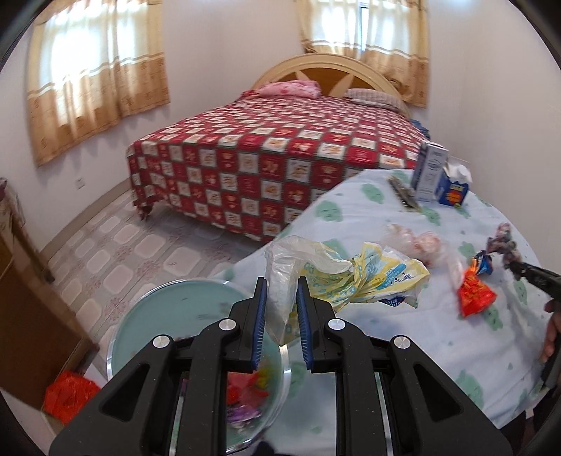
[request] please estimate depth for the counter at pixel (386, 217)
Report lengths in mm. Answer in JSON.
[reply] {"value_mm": 352}
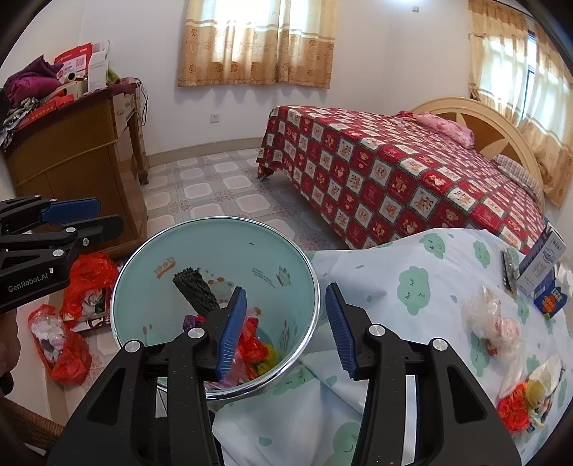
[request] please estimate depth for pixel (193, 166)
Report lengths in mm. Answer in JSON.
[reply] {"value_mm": 1752}
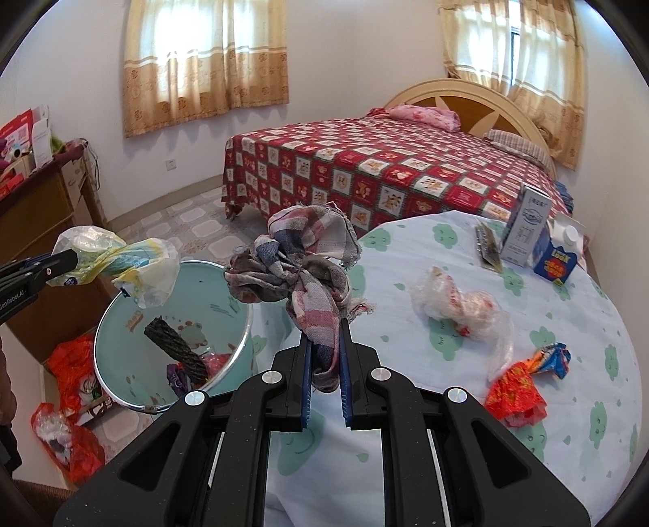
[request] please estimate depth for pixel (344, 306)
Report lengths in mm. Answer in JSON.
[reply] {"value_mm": 128}
